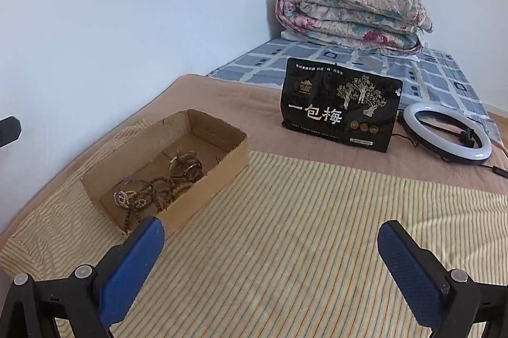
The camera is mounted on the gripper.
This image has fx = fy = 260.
1. distance camera the black printed pouch
Roughly is fine. Say it as you would aloud.
forty-nine centimetres
2. Would the black printed pouch make it through a 8 centimetres-wide passage?
nope
